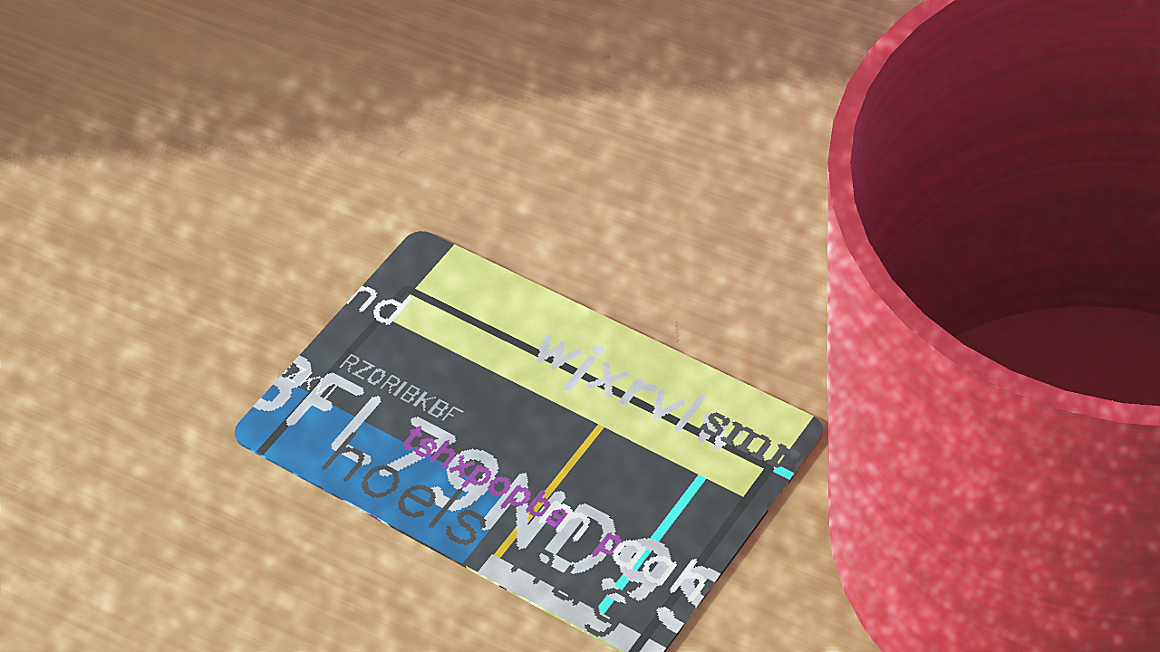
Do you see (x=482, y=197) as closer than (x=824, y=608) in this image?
No

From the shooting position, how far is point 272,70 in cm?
45.8

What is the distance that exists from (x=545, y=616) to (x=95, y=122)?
14.3cm

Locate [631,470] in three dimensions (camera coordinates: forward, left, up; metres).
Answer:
(0.392, -0.008, -0.024)

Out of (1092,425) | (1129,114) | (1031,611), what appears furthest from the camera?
(1129,114)

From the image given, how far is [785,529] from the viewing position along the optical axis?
0.38m

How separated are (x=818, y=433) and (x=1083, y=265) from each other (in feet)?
0.17

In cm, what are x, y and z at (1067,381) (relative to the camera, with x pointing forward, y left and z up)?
(39.2, -8.0, -0.9)

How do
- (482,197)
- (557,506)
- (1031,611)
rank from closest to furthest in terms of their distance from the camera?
(1031,611) < (557,506) < (482,197)

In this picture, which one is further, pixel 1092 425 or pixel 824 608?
pixel 824 608

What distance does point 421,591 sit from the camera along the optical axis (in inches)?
15.02

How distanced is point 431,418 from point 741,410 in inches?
2.05

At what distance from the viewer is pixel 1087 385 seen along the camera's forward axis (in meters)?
0.39

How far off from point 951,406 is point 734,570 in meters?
0.08

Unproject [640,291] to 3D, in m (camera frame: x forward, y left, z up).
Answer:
(0.416, -0.011, 0.006)

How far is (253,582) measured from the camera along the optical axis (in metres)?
0.39

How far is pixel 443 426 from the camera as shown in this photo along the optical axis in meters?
0.40

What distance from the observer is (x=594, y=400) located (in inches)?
15.80

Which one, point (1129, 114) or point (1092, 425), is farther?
point (1129, 114)

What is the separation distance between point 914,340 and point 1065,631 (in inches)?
2.16

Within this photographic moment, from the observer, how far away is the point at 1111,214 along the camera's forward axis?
0.38m

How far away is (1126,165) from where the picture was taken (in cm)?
37.3

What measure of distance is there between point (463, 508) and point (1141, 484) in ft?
0.42
